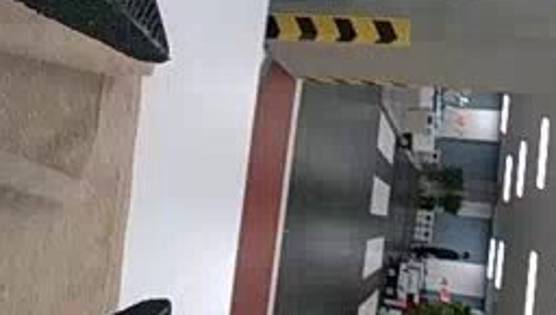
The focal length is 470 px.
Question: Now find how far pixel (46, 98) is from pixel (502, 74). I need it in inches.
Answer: I get 97.3 in.

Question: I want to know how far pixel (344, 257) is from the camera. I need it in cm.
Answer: Its depth is about 511.5 cm.

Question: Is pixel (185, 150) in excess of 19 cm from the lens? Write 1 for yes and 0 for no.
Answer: 1

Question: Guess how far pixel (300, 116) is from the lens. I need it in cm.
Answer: 335.7 cm or so.

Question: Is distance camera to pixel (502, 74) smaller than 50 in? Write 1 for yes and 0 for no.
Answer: 0

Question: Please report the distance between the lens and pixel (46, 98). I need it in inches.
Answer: That's 11.8 in.

